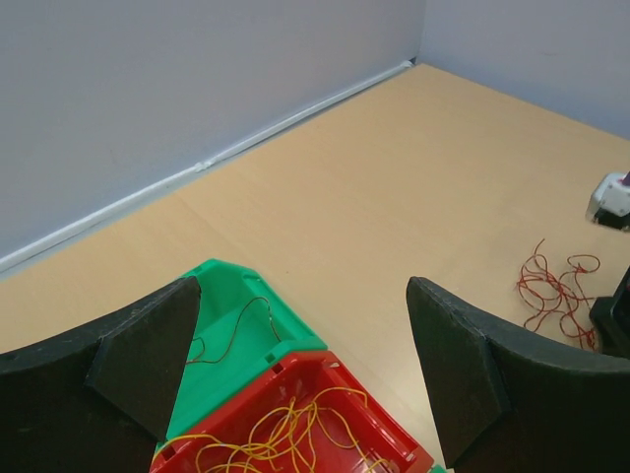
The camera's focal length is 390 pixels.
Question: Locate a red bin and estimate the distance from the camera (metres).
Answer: (x=329, y=357), 0.328 m

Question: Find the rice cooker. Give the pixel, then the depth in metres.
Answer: No rice cooker in view.

